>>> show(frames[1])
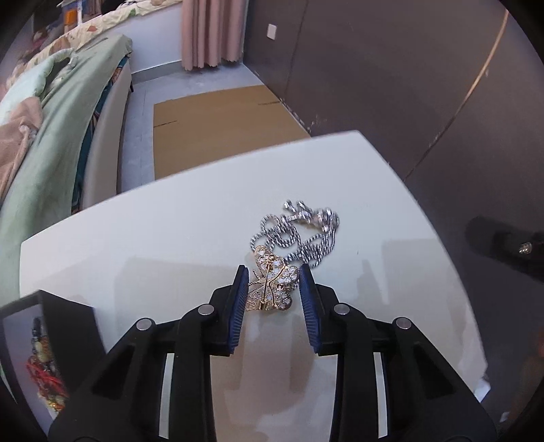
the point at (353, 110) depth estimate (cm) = 63
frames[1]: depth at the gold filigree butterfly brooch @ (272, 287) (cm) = 14
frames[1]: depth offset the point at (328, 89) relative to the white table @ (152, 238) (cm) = 55
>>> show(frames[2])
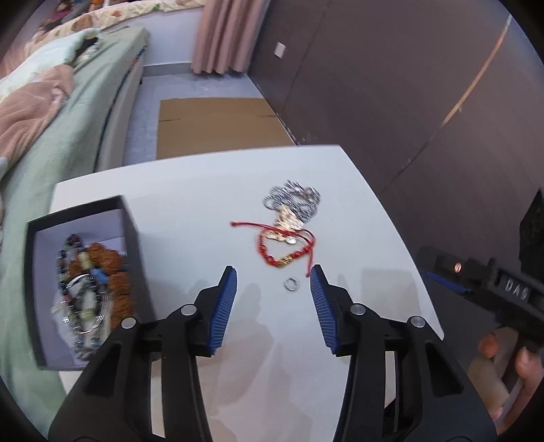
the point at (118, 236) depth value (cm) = 16
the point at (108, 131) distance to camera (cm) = 44
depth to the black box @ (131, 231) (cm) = 14
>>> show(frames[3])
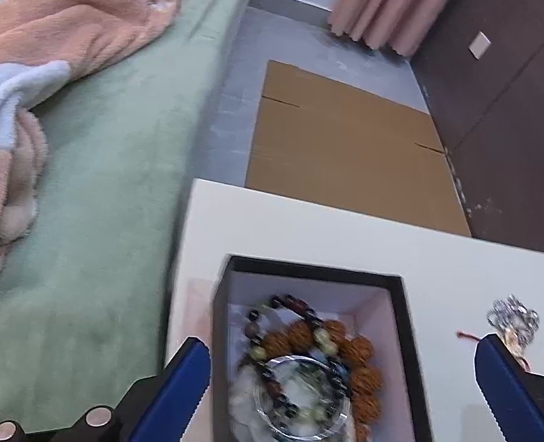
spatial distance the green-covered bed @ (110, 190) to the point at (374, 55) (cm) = 162
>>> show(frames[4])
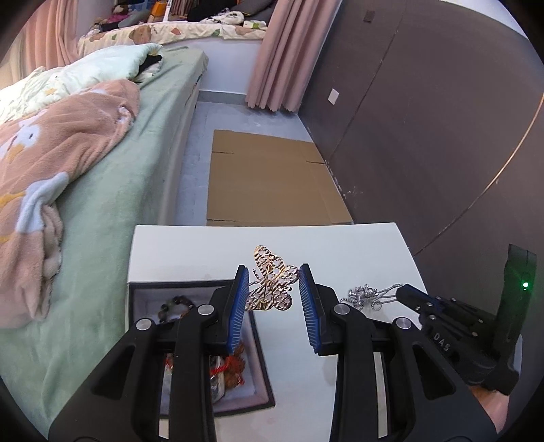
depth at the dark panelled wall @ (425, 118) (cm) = 57
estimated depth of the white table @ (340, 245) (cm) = 30
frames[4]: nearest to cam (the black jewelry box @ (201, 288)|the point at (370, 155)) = black jewelry box @ (201, 288)
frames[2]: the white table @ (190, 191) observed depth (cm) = 21
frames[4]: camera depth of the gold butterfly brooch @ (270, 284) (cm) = 14
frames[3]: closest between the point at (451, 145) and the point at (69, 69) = point at (69, 69)
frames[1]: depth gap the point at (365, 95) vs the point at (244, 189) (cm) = 38
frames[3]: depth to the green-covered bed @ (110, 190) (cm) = 26
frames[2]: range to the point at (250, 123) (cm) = 106
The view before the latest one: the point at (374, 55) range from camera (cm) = 158
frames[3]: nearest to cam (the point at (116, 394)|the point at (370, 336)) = point at (116, 394)
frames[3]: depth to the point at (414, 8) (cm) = 137
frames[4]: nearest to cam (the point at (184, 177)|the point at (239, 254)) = point at (239, 254)
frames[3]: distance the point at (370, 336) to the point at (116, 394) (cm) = 16
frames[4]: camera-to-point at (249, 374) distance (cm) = 16
